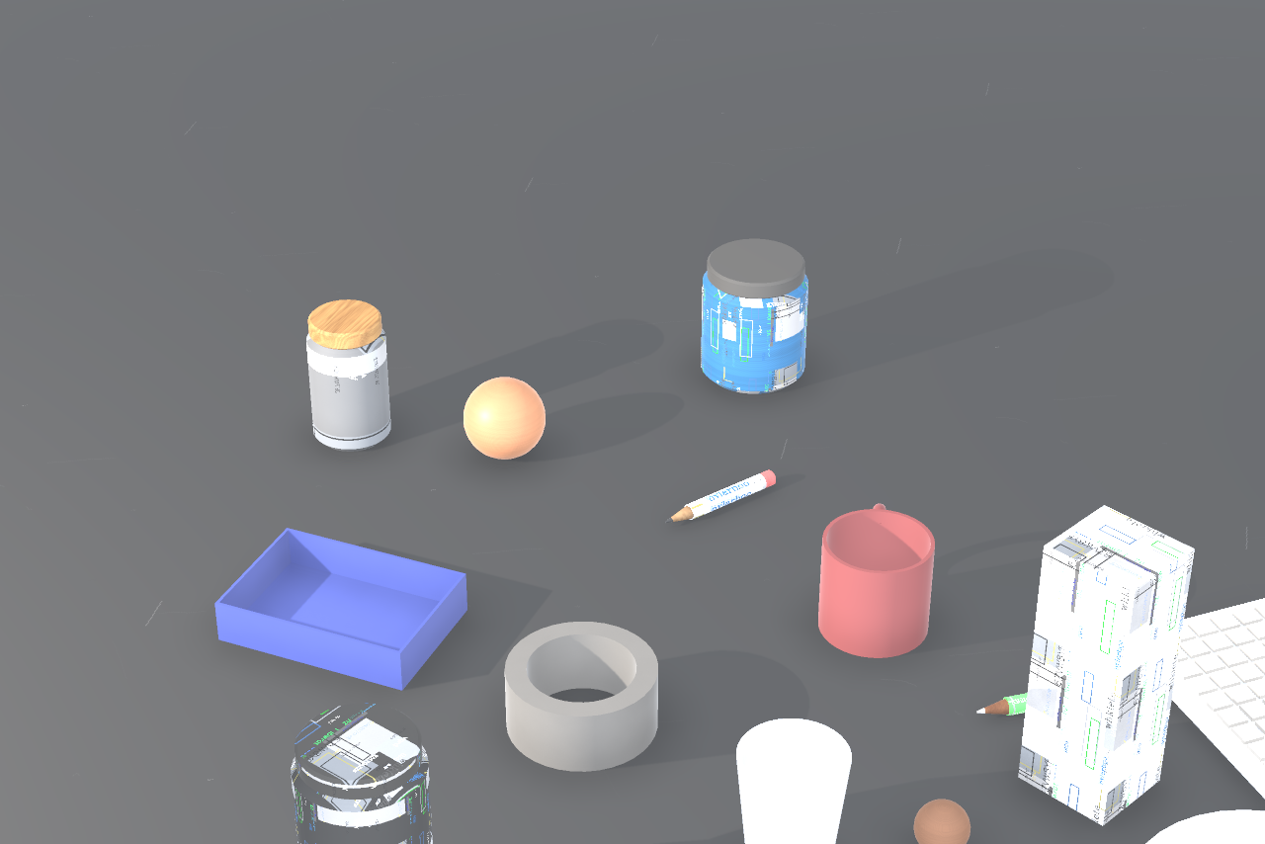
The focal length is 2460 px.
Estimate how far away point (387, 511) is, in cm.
193.6
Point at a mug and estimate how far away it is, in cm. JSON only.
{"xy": [874, 597], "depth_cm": 174.9}
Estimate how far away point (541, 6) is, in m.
2.798
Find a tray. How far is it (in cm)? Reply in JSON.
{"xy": [342, 608], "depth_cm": 182.2}
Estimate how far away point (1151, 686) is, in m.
1.595
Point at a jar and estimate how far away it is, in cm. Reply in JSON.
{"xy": [361, 778], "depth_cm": 144.4}
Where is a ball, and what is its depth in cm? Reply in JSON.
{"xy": [942, 823], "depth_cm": 157.9}
